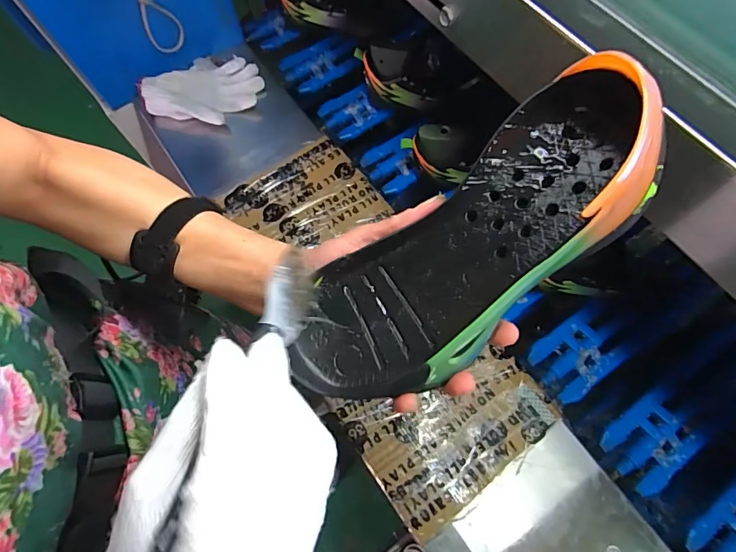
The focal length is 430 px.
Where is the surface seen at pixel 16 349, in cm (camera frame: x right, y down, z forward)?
(-16.5, 3.5, 20.3)

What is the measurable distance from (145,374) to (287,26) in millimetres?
786

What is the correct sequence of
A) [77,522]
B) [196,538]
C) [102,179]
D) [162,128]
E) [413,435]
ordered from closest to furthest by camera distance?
[196,538]
[77,522]
[102,179]
[413,435]
[162,128]

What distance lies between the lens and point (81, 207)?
31.7cm

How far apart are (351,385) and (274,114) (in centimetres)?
64.6

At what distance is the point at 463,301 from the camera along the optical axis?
239 millimetres

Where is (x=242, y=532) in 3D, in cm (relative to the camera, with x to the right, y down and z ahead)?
(-5.0, 10.1, 17.2)

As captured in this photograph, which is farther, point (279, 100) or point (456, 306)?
point (279, 100)

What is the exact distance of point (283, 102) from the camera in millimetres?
774

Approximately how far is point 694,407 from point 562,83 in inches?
23.17

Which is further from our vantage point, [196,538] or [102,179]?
[102,179]

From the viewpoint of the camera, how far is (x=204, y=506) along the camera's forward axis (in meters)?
0.168

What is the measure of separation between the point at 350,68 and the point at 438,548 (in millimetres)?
788

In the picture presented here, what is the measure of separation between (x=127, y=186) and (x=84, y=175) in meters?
0.028

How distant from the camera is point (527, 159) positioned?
23.2cm

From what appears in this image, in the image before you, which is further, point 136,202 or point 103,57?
point 103,57

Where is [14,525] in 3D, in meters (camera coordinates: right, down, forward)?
(-0.154, 0.109, 0.190)

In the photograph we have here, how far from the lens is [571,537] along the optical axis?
514 millimetres

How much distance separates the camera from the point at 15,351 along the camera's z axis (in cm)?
20.2

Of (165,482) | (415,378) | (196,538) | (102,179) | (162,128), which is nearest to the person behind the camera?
(196,538)

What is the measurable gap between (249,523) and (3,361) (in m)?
0.129

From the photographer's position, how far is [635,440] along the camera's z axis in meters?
0.581

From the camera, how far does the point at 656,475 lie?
0.568 meters
